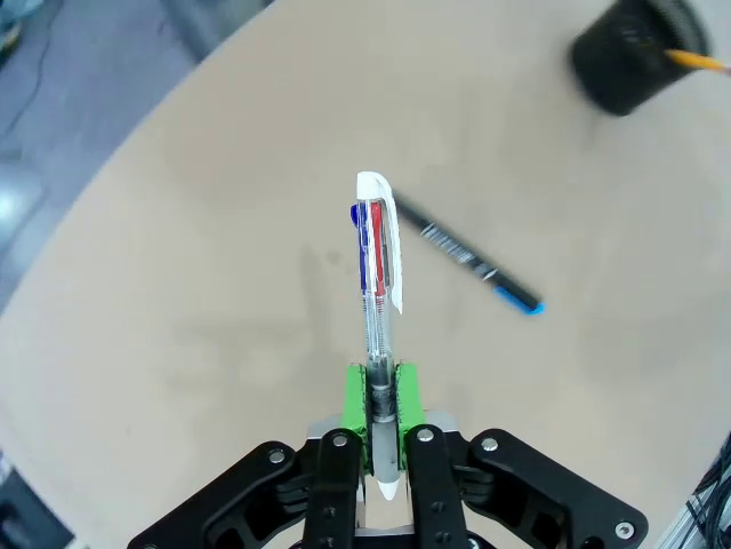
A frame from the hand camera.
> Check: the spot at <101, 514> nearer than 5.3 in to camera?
No.
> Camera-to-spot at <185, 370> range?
9.9 in.
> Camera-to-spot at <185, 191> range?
10.0 in.
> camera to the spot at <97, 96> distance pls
42.9 in.
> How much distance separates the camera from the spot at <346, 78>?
10.4 in.
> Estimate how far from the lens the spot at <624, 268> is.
10.9 in.
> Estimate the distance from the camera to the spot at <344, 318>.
10.3 in.
